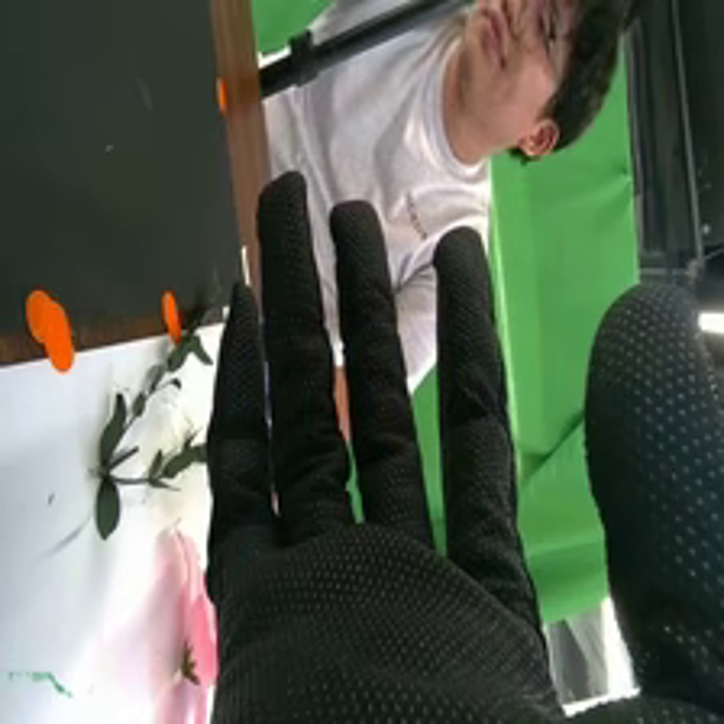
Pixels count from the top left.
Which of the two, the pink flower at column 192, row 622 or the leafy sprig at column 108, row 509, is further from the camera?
The pink flower, by depth.
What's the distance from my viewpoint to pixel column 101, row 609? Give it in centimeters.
Approximately 15.9 cm.
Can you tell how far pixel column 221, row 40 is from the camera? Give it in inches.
It's 14.5 in away.
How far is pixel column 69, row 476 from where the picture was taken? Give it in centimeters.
Approximately 15.2 cm.
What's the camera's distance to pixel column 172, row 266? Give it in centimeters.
That's 23.9 cm.
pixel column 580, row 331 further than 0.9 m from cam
yes
